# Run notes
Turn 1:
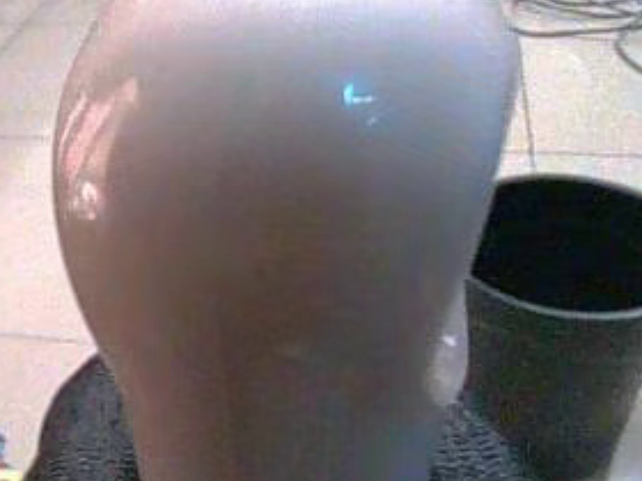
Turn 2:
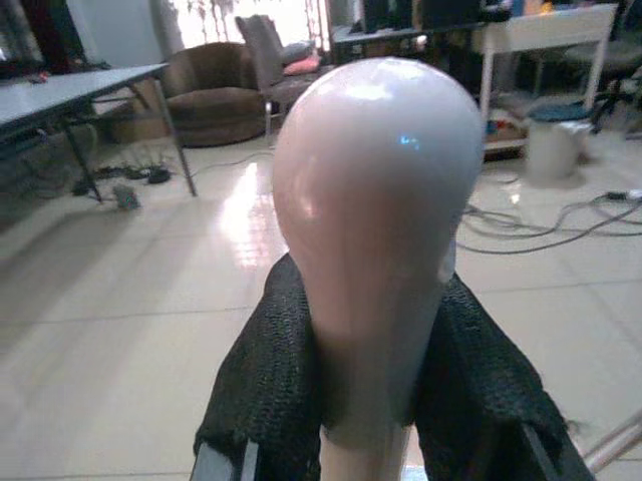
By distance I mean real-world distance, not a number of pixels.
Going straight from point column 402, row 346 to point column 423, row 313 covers 0.006 metres.
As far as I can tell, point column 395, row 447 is 0.089 metres from the camera.
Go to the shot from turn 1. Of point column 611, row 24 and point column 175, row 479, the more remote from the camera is point column 611, row 24.
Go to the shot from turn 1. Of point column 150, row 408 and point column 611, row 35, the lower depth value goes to point column 150, row 408.
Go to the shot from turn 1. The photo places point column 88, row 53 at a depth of 0.066 metres.
